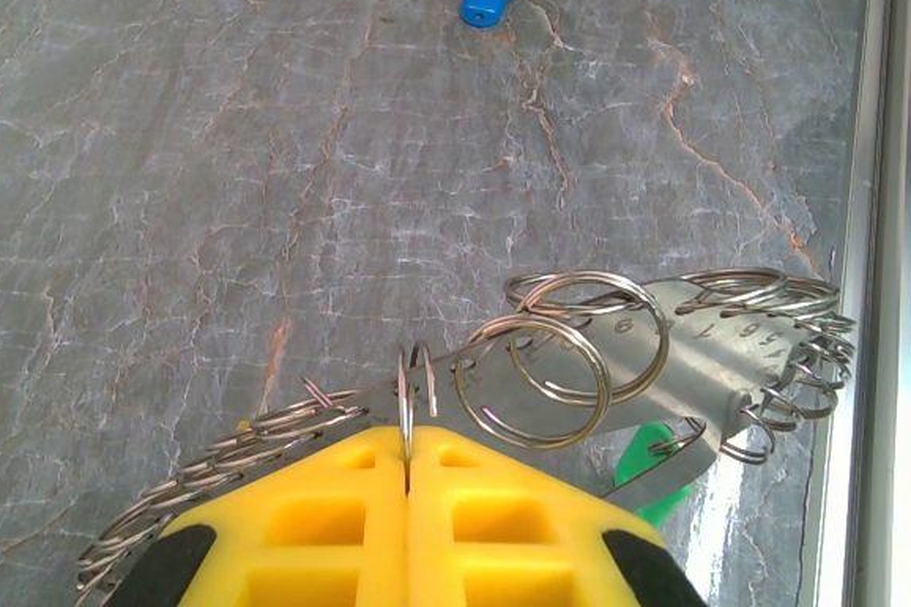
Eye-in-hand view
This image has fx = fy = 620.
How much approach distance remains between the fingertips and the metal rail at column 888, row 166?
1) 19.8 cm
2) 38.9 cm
1)

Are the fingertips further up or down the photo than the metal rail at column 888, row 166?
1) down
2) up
1)

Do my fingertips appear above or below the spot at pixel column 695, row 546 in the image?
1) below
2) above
2)

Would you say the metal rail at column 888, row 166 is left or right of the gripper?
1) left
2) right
2)

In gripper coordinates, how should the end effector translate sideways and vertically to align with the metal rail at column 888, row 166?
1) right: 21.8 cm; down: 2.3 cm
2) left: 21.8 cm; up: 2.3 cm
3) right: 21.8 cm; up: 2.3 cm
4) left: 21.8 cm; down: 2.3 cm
1)

